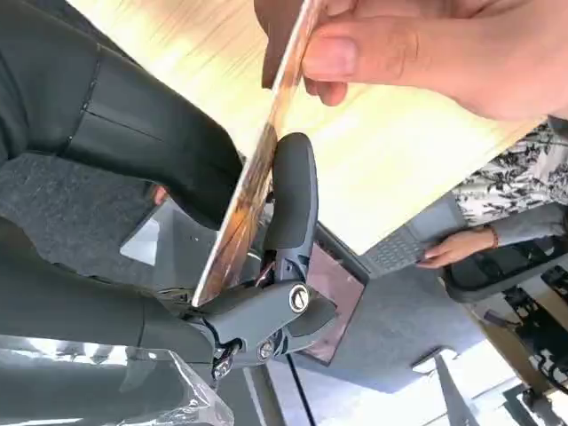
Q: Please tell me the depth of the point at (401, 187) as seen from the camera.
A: Around 46.9 centimeters.
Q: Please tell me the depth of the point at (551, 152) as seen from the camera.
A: Around 60.6 centimeters.
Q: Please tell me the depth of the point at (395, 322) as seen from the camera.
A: Around 246.5 centimeters.
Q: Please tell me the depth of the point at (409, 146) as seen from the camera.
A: Around 42.7 centimeters.
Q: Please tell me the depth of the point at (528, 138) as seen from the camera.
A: Around 60.5 centimeters.
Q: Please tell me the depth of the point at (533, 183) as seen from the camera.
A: Around 66.3 centimeters.
